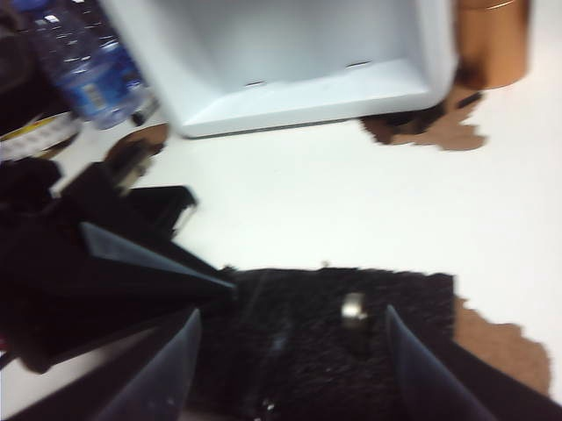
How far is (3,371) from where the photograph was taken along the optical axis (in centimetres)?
24.0

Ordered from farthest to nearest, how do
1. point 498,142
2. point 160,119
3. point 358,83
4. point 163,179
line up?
point 160,119 > point 163,179 > point 358,83 > point 498,142

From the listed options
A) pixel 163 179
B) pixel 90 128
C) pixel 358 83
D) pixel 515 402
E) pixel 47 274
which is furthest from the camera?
pixel 90 128

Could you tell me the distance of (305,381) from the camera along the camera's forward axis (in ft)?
0.45

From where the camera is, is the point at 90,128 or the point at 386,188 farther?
the point at 90,128

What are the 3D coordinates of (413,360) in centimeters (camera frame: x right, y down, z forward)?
(2.8, 3.3, 8.8)

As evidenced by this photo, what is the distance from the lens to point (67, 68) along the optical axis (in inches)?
18.45

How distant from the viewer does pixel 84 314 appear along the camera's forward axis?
0.15 m

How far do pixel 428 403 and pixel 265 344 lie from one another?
79mm

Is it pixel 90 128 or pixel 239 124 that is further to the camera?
pixel 90 128

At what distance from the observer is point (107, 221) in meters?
0.16

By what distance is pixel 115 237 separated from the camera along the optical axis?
6.11 inches

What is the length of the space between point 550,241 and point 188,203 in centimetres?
22.0

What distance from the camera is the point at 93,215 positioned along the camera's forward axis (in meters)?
0.16

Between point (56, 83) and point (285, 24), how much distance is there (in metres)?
0.33

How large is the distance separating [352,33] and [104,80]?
1.053 feet

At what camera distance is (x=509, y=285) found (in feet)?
0.56

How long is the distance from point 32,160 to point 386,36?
0.25 meters

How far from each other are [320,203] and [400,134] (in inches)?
3.06

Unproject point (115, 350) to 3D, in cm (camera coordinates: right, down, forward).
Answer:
(-9.5, 7.8, 22.3)

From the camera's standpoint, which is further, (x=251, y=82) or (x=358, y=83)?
(x=251, y=82)

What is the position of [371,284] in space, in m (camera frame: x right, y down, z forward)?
(0.033, 0.029, 0.156)

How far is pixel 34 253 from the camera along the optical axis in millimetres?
140
